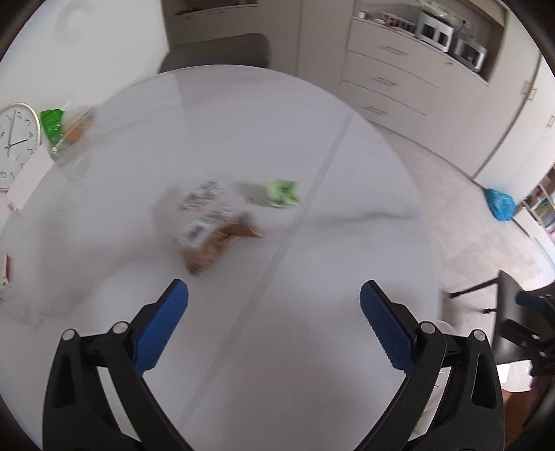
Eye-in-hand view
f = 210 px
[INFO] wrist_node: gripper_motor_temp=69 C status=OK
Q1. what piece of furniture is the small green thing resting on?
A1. on the white table

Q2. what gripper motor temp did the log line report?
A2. The log reported a gripper motor temp of 69 C.

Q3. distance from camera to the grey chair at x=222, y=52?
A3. 58.9 cm

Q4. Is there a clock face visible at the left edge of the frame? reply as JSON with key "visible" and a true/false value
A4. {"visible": true}

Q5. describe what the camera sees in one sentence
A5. A black and blue two-fingered gripper is open over a white rounded table with a blurry brown and white item and a small green item on it, with white cabinets and drawers behind.

